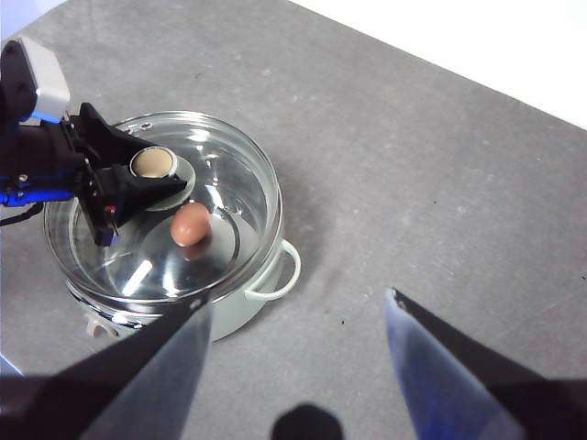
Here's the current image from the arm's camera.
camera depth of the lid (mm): 507
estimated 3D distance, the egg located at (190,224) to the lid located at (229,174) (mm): 77
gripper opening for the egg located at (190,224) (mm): 44
